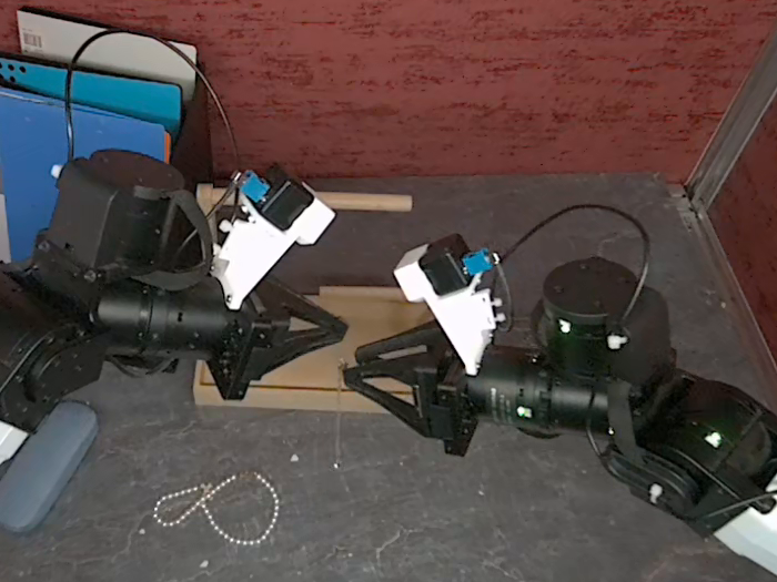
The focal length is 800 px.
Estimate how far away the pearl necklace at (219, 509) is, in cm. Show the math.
Edge pixels: (155, 509), (283, 509)
Real size ~ 14.5 cm
Apparent size = 283 - 155 = 128 px
Depth = focal length * real size / apparent size = 800 * 14.5 / 128 = 90.6 cm
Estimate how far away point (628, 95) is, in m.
1.15
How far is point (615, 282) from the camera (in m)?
0.50
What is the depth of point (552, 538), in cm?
89.3
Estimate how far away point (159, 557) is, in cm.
87.8
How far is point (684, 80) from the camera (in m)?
1.12
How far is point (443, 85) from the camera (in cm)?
112.6
